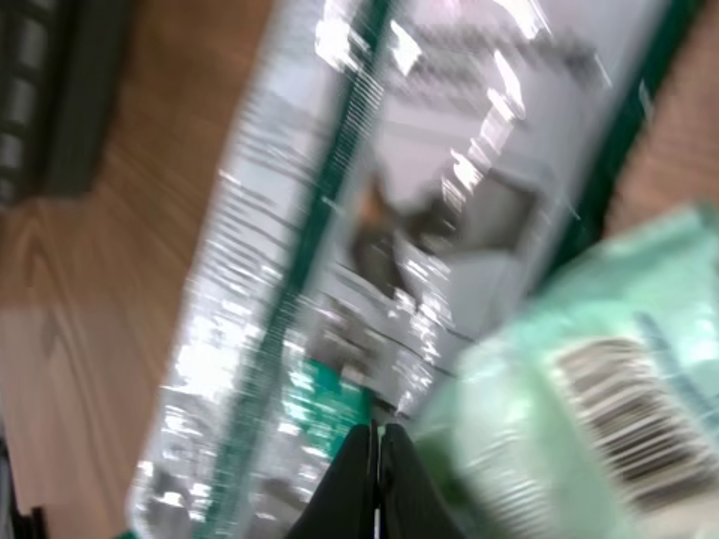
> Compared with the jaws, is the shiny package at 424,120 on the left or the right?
right
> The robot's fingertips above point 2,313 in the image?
no
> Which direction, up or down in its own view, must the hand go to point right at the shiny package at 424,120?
up
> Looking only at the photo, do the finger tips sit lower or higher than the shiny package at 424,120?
lower
